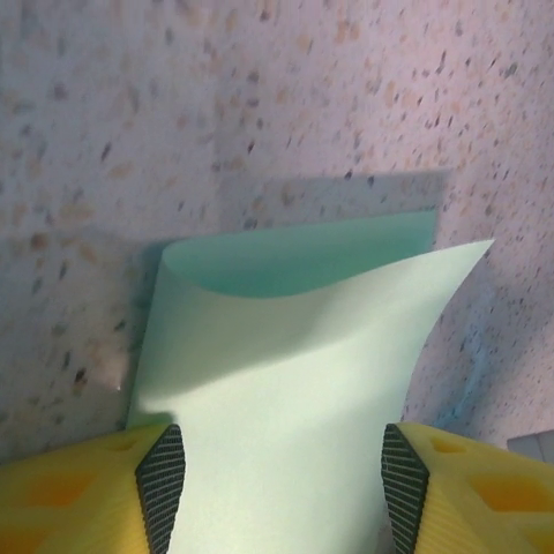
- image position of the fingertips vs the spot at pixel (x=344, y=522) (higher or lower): higher
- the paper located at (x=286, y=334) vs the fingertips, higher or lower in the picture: higher
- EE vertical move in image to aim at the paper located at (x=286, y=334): up
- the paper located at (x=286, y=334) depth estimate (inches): 4
